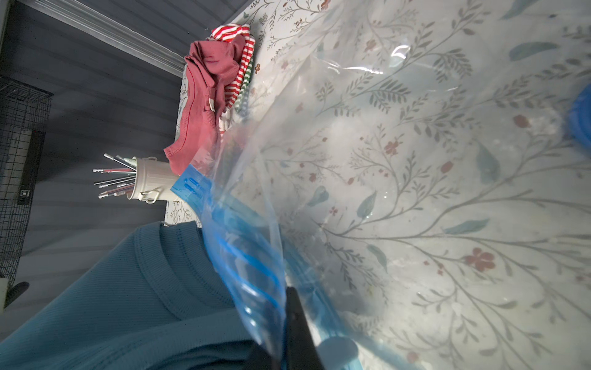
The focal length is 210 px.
**Question:** The spot at pixel 352,269 to the slippery bag at 416,160, how far?
a) 21.5 cm
b) 11.7 cm
c) 3.5 cm
d) 6.4 cm
**Answer:** b

**Question:** Give the 3D distance separating the spot at pixel 442,177 and the spot at pixel 81,145.
a) 125.2 cm
b) 204.8 cm
c) 76.5 cm
d) 335.2 cm
**Answer:** c

**Question:** I'd like to know which is nearer the camera: the spot at pixel 213,95 or the slippery bag at 416,160.
a) the spot at pixel 213,95
b) the slippery bag at 416,160
**Answer:** b

**Question:** Am I right that the spot at pixel 81,145 is closer to the camera than the spot at pixel 442,177, or not?
a) Yes
b) No
**Answer:** b

**Question:** The spot at pixel 345,112 or the spot at pixel 159,118: which one is farther away from the camera?
a) the spot at pixel 345,112
b) the spot at pixel 159,118
**Answer:** b

**Question:** When you look at this picture and think about how far things are from the camera, which would you say is nearer, the spot at pixel 352,269 or the spot at pixel 121,109?
a) the spot at pixel 352,269
b) the spot at pixel 121,109
**Answer:** a

**Question:** Find the real distance, not the image one, between the spot at pixel 345,112 and the spot at pixel 121,109.
a) 65.9 cm
b) 125.3 cm
**Answer:** a

